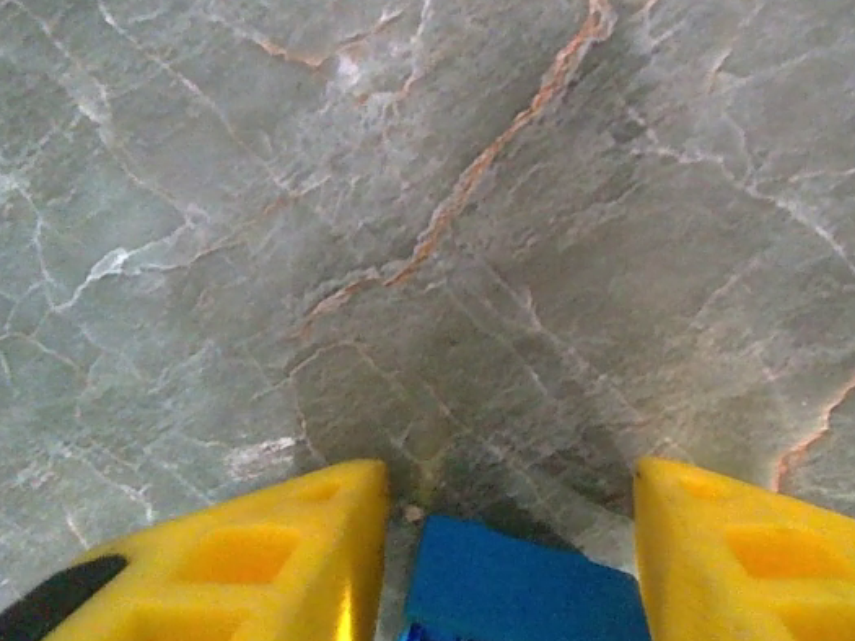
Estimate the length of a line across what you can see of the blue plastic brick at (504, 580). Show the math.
Physical span ≈ 3.0 cm
Edges: (412, 580), (635, 580)
Span in the image = 635 − 412 = 223 px
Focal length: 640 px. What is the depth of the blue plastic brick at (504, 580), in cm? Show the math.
Depth = focal length × physical span ÷ span in the image = 640 × 3.0 ÷ 223 = 8.6 cm
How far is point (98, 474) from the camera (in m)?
0.10
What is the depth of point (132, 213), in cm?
8.8
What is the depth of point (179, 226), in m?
0.09
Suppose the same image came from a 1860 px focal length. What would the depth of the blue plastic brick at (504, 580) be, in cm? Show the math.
Depth = focal length × physical span ÷ span in the image = 1860 × 3.0 ÷ 223 = 25.0 cm
